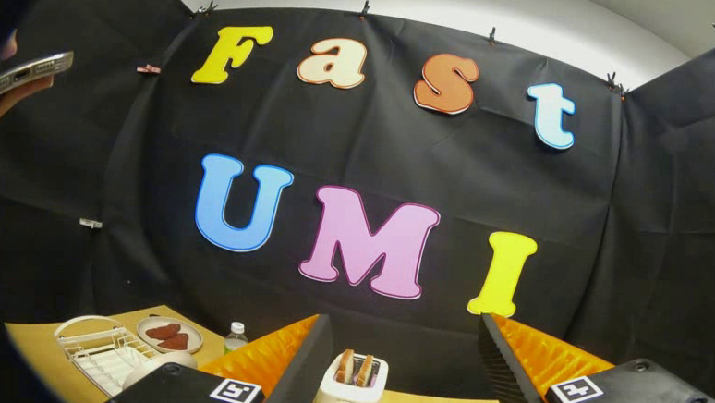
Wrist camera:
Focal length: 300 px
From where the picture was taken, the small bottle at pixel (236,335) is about 58.0 centimetres away.
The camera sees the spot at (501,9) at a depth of 96.3 centimetres.
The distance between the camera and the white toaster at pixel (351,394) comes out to 45.3 centimetres.
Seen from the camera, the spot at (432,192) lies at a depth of 83.1 centimetres.
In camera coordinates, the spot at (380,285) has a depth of 82.0 centimetres.
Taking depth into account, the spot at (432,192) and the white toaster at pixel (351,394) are 62.5 centimetres apart.
